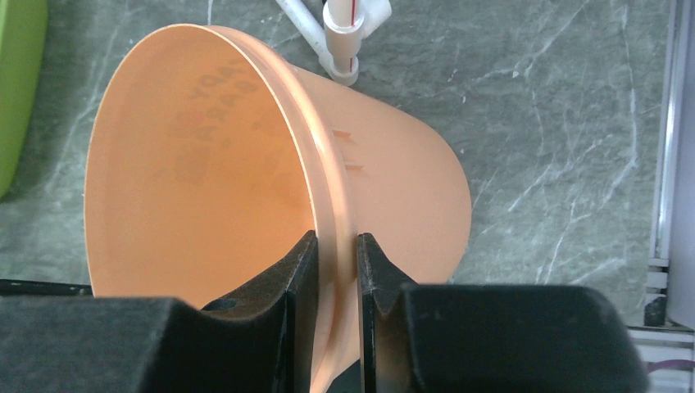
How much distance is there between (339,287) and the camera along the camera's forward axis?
142 millimetres

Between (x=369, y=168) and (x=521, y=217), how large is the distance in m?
0.362

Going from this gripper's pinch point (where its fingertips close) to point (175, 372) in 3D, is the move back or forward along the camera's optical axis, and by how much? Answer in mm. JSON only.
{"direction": "back", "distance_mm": 116}

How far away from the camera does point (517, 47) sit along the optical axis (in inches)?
18.11

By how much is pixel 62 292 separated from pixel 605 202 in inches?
28.48

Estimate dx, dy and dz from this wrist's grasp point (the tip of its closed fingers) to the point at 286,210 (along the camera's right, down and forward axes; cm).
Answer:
(-5.5, -0.5, 16.9)

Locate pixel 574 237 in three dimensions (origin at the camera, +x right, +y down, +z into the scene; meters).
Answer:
(0.290, 0.056, 0.463)

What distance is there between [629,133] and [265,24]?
19.59 inches

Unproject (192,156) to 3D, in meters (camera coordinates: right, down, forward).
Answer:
(-0.130, -0.031, 0.286)

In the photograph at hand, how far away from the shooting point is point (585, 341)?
0.103 feet

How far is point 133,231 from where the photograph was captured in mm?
274

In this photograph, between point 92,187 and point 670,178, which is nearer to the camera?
point 92,187

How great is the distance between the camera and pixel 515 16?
0.459m

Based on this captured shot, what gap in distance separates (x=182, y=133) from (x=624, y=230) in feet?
1.750

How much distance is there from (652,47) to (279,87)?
1.791 ft

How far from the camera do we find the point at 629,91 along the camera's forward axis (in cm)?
46.1

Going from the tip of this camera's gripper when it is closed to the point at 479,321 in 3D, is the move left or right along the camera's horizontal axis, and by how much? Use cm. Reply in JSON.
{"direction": "right", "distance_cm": 1.7}

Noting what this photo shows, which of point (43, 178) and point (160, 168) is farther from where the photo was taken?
point (43, 178)

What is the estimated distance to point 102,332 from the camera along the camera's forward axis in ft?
0.105

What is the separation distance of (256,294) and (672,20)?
632 millimetres

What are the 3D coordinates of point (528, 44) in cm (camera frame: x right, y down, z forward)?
(22.7, -19.6, 46.0)

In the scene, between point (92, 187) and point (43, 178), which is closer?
point (92, 187)

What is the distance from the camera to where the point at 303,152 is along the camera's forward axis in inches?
5.49

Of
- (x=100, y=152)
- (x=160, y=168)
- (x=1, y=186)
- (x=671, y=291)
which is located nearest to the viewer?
(x=100, y=152)

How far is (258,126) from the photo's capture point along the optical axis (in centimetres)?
28.4

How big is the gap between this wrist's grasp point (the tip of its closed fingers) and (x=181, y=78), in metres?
0.175

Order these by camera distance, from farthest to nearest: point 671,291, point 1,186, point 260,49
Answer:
point 671,291, point 1,186, point 260,49
